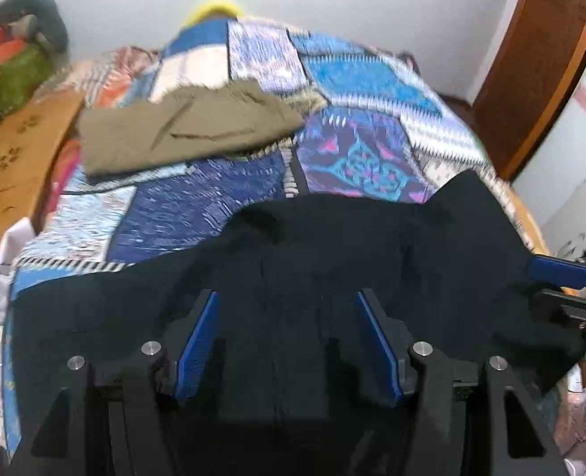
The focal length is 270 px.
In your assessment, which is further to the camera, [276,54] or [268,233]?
[276,54]

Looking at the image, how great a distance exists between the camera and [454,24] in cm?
124.1

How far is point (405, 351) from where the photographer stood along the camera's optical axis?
7.5 cm

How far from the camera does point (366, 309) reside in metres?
0.10

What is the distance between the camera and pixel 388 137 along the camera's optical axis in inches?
14.74

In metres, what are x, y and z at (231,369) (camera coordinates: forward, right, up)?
(0.150, -0.037, -0.081)

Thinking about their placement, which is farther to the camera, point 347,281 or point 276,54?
point 276,54

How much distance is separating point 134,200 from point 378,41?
1.81 metres

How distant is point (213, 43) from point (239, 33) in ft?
0.25

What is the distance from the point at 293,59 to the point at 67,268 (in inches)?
23.82

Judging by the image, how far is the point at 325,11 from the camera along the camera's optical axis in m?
1.16

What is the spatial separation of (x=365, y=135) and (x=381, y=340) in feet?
1.11

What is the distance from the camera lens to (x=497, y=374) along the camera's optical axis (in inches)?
2.19

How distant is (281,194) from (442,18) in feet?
6.66

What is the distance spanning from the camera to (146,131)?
1.061 ft

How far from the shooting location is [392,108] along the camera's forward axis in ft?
1.36

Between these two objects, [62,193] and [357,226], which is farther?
[62,193]

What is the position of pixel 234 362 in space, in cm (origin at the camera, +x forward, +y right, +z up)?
(15.3, -3.5, -7.7)

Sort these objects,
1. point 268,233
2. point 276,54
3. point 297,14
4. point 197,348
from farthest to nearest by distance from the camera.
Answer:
point 297,14
point 276,54
point 268,233
point 197,348

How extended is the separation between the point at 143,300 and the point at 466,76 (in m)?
2.61

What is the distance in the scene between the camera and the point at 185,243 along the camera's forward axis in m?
0.25

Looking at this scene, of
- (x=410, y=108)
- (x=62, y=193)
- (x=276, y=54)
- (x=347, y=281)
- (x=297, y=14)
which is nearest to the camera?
(x=347, y=281)

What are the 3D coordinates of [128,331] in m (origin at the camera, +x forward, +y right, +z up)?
(0.159, -0.114, -0.067)
